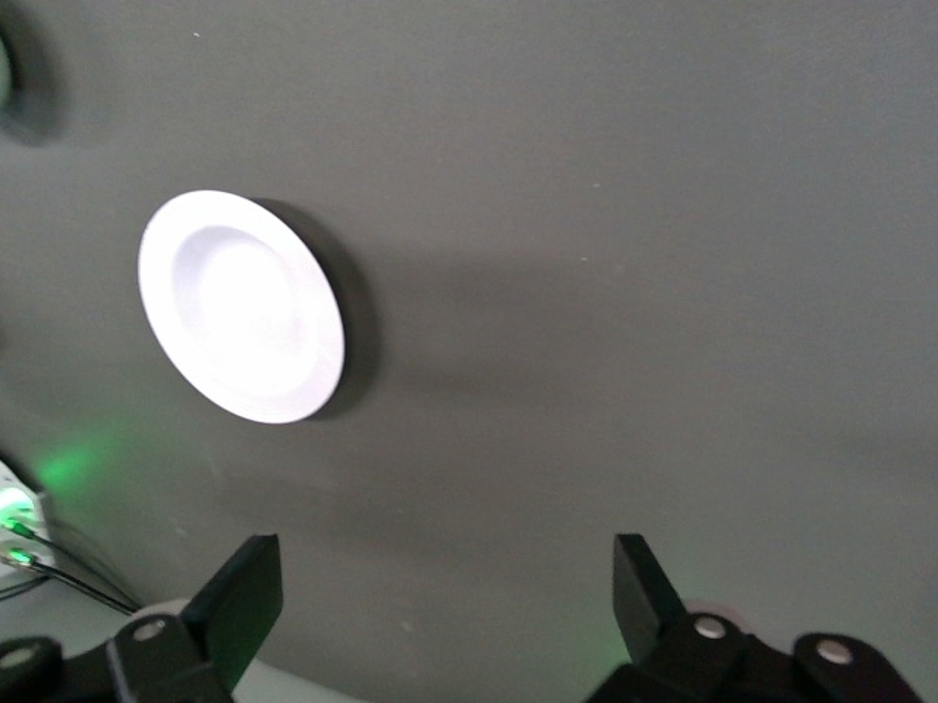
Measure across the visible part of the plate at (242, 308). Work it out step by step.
True size ≈ 22.0 cm
Edges: (168, 203), (314, 411)
Size in pixels = √((314 - 168)² + (411 - 203)²) = 254 px
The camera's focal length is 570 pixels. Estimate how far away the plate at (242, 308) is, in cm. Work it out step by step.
Distance = focal length × true size / size in pixels = 570 × 22.0 / 254 = 49.4 cm
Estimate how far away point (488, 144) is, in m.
0.41
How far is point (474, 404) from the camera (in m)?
0.50
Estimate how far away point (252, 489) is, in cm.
65.6
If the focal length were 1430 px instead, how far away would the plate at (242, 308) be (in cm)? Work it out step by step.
Distance = focal length × true size / size in pixels = 1430 × 22.0 / 254 = 123.9 cm
